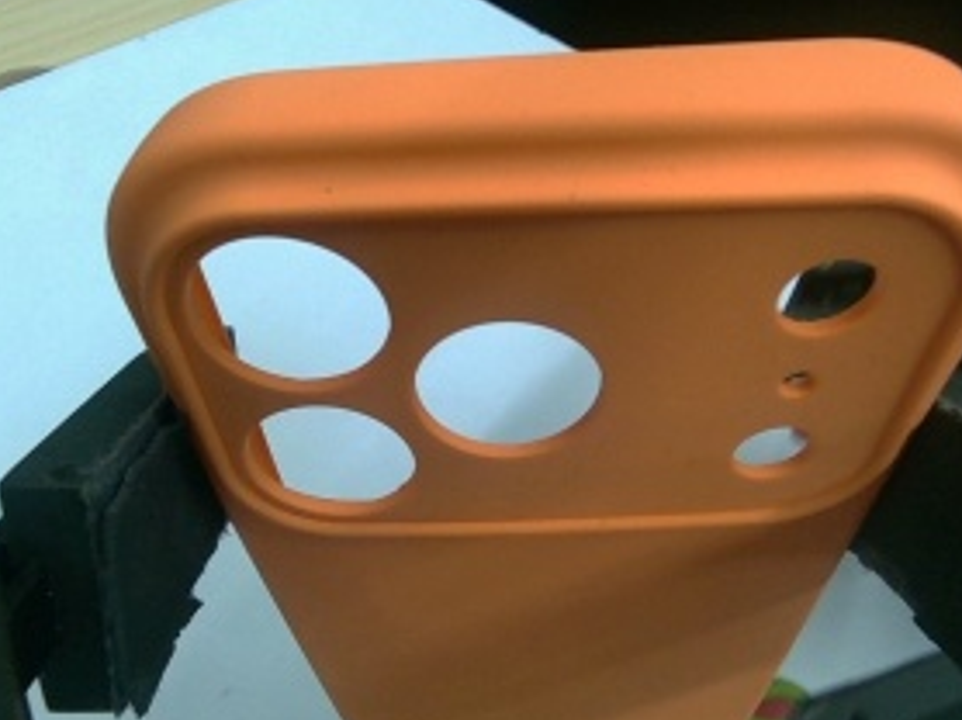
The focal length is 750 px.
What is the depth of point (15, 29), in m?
0.383
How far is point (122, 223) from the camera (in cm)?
6.0
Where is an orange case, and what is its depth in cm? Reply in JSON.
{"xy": [562, 593], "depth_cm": 9.1}
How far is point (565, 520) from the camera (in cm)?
8.3
